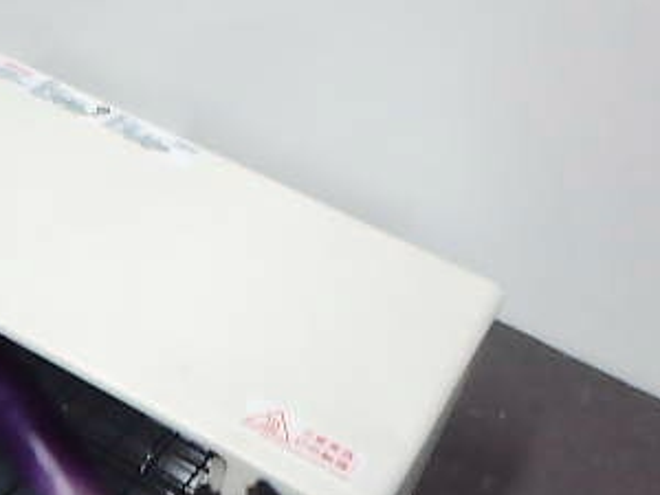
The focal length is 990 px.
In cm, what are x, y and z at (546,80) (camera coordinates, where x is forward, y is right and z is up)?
(78.3, 16.4, 12.7)

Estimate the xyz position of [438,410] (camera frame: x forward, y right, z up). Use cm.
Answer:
(46.1, 5.0, -7.5)

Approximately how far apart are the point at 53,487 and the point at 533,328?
50.2 centimetres

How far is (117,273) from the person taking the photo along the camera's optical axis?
46.9cm

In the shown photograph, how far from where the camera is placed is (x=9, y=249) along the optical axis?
461mm

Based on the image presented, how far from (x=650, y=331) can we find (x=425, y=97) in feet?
0.87

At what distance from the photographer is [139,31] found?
90.6 cm

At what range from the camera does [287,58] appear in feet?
2.82

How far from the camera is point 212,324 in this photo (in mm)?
458

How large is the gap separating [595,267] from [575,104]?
13.9cm

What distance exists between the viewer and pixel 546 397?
2.701 ft

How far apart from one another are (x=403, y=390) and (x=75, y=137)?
24.3 cm

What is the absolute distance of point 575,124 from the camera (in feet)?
2.59

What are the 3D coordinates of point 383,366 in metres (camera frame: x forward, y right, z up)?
(0.470, 0.025, -0.056)

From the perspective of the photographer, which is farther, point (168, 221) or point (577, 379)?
point (577, 379)

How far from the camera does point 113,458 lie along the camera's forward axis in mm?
610

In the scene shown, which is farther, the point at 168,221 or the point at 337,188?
the point at 337,188

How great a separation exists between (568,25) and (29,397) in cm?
47.6

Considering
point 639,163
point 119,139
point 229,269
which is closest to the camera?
point 229,269

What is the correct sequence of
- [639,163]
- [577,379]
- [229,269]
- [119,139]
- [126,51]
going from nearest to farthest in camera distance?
[229,269] → [119,139] → [639,163] → [577,379] → [126,51]

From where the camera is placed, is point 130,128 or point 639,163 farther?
point 639,163

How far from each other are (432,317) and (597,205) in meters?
0.34

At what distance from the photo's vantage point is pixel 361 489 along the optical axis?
0.40m
